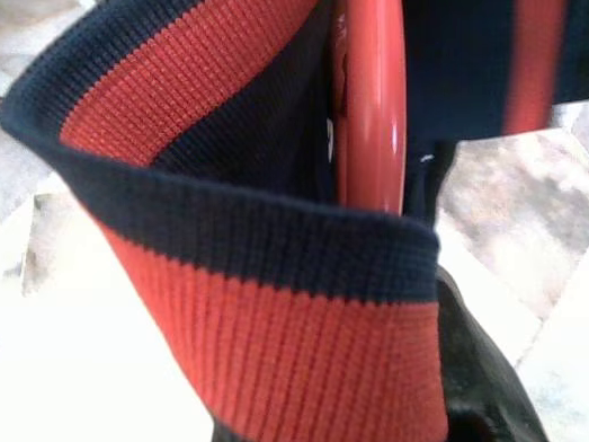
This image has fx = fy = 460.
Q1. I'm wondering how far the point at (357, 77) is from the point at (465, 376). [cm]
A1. approx 4 cm

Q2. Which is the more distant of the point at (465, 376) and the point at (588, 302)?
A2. That would be the point at (588, 302).

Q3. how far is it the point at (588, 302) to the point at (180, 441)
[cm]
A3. Close to 64 cm.

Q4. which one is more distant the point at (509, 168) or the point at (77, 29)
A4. The more distant is the point at (509, 168).

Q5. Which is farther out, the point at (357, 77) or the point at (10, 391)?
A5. The point at (10, 391) sits farther back.

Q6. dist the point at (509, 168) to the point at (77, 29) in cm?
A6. roughly 86 cm

